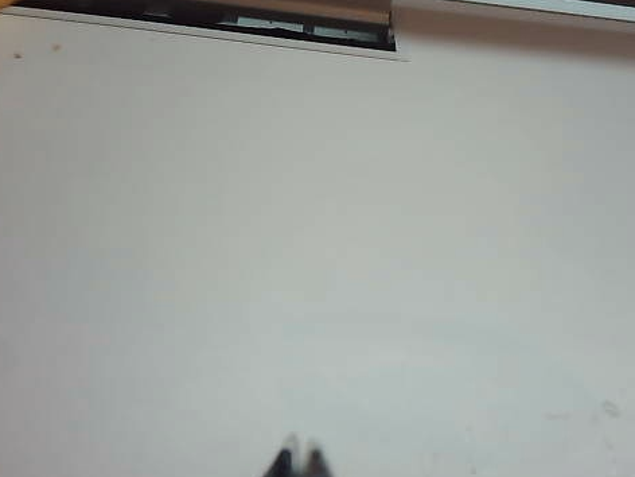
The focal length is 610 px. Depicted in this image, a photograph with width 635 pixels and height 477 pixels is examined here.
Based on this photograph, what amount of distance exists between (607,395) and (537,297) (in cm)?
7.0

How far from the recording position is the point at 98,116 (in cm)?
45.5

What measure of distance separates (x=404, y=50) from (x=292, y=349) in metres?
0.363

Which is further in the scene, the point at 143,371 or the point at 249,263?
the point at 249,263

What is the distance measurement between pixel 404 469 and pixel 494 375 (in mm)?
76

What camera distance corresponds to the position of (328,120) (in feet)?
1.578

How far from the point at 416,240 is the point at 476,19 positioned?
36.8cm

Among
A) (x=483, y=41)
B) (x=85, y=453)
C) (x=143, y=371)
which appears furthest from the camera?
(x=483, y=41)

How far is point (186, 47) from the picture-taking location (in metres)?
0.541

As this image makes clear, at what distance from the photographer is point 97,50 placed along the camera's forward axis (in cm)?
52.2

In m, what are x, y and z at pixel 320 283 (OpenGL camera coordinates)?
(0.002, -0.026, -0.357)

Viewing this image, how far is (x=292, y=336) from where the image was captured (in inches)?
12.93

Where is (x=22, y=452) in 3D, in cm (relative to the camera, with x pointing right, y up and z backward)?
(-12.6, -9.1, -27.3)

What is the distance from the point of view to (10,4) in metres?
0.562

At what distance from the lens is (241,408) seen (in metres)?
0.296

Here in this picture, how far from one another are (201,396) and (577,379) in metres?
0.197

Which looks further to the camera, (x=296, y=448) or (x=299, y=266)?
(x=299, y=266)

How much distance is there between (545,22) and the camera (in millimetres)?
662

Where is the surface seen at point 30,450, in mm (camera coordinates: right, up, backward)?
(-123, -91, -274)

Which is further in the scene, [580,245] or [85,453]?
[580,245]

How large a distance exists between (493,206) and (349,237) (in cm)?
11.2

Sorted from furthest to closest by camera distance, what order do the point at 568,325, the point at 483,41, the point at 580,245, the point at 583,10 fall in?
the point at 583,10
the point at 483,41
the point at 580,245
the point at 568,325

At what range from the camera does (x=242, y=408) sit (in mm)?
296
